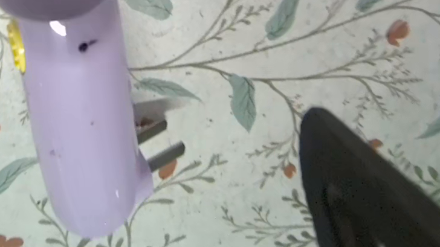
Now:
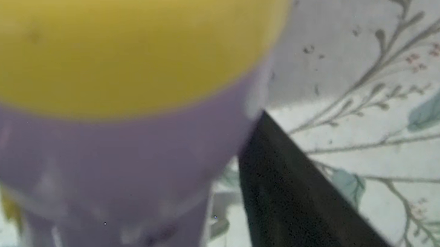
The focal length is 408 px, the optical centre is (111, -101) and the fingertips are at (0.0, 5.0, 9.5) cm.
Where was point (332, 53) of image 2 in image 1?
out of view
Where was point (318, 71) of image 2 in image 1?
out of view
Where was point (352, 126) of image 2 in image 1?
[231, 39]
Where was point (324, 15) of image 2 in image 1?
out of view
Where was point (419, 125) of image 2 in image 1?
[274, 34]
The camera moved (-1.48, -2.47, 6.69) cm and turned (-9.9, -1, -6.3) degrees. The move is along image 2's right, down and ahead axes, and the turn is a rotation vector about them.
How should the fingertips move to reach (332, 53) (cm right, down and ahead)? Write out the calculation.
Match in image 1: out of view, so can't triangulate
Depth ≈ 9.3 cm
Right of the camera ≈ 5.1 cm
Down from the camera ≈ 3.3 cm
From the fingertips = (right, down, depth) - fingertips = (5.1, 3.3, 9.3) - (0.0, 5.0, 9.5) = (5.1, -1.7, -0.2) cm
If I closed now, would that point be between the fingertips? no
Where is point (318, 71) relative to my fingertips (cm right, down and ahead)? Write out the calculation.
Match in image 1: out of view, so can't triangulate
Depth ≈ 9.4 cm
Right of the camera ≈ 4.8 cm
Down from the camera ≈ 3.8 cm
From the fingertips = (right, down, depth) - fingertips = (4.8, 3.8, 9.4) - (0.0, 5.0, 9.5) = (4.8, -1.2, -0.1) cm
If I closed now, would that point be between the fingertips? maybe
